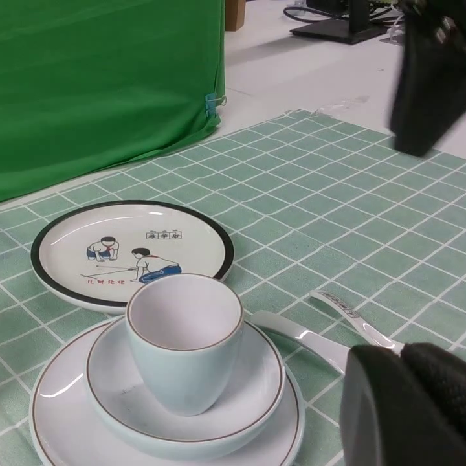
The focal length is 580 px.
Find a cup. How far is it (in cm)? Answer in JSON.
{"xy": [185, 311], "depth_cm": 38.7}
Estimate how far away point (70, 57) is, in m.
0.68
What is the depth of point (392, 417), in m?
0.09
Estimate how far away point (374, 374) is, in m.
0.10
